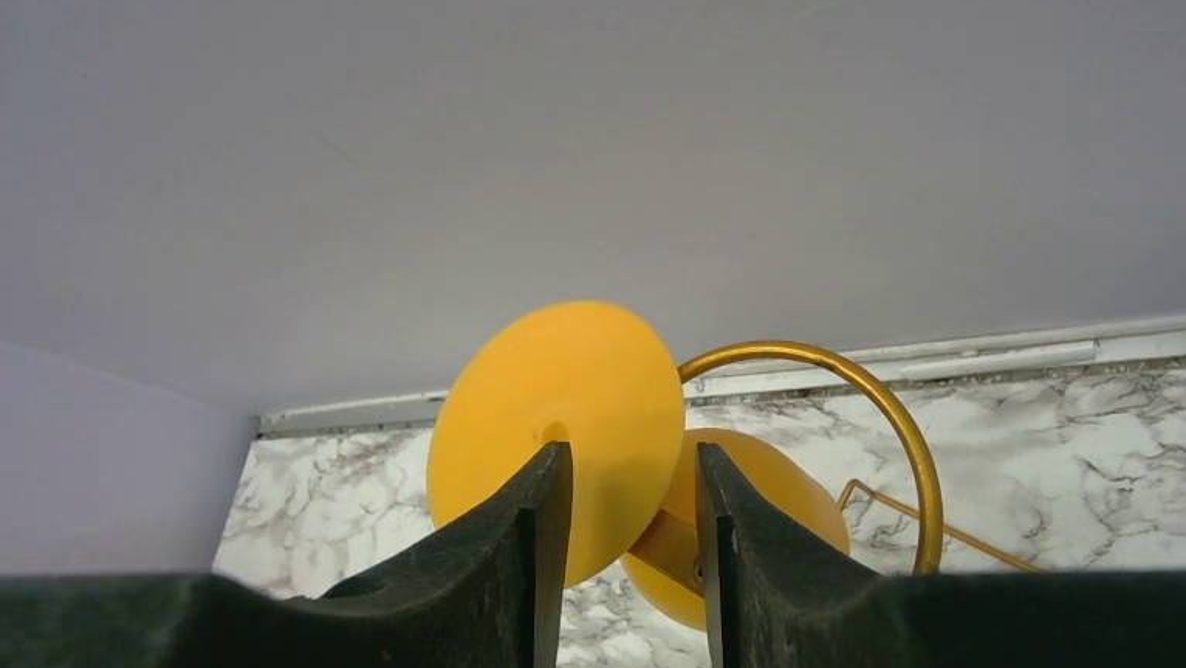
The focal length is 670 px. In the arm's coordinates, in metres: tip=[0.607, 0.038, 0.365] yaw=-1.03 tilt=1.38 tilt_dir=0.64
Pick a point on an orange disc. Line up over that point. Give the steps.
Orange disc: pixel (572, 380)
Where the gripper would land: (644, 460)
Gap right in the image ≈ -0.018 m
Gap up in the image ≈ 0.022 m
Image right, in the arm's axes = (cos(yaw), sin(yaw)) = (cos(-1.03), sin(-1.03)) = (0.515, -0.857)
Image up, in the arm's axes = (-sin(yaw), cos(yaw)) = (0.857, 0.515)
Move = gap right × image right + gap up × image up = -0.018 × (0.515, -0.857) + 0.022 × (0.857, 0.515) = (0.010, 0.027) m
New position = tip + move = (0.607, 0.038) + (0.010, 0.027) = (0.617, 0.065) m
Distance to move = √(0.010² + 0.027²) = 0.029 m
Lined up before moving (within 0.02 m)? 0.029 ≥ 0.02, so no
